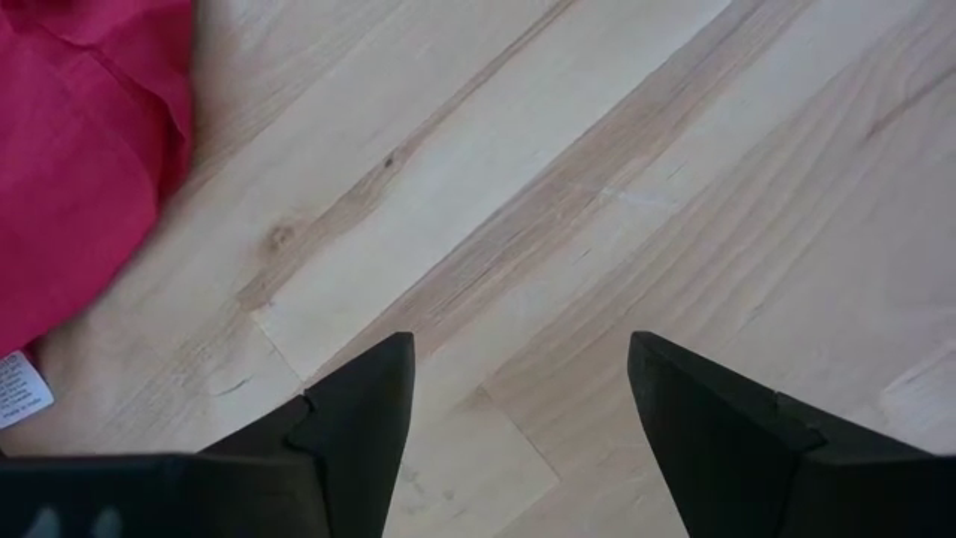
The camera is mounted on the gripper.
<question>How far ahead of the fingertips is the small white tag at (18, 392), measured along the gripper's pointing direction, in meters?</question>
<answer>0.085 meters</answer>
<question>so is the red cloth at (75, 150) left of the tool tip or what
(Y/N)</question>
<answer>Y</answer>
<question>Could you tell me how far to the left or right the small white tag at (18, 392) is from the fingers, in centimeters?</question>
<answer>Left by 21.7 centimeters</answer>
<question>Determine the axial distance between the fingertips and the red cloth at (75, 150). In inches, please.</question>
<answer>4.4 inches</answer>
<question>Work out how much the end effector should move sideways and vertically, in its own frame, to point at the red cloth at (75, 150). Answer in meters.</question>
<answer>Left by 0.182 meters / up by 0.035 meters</answer>
